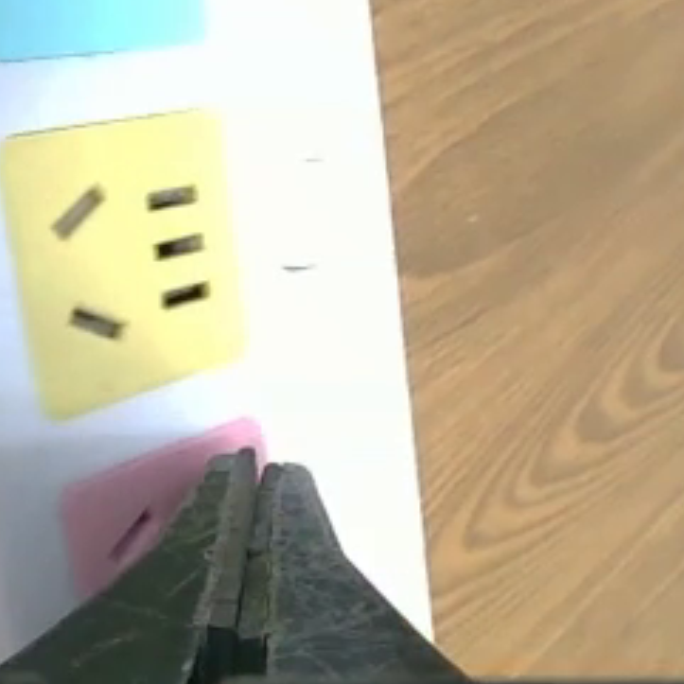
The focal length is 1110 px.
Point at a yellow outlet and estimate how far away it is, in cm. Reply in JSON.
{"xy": [114, 205], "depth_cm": 13.7}
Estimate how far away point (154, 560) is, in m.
0.11
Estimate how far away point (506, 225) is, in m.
0.24
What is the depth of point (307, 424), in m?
0.16
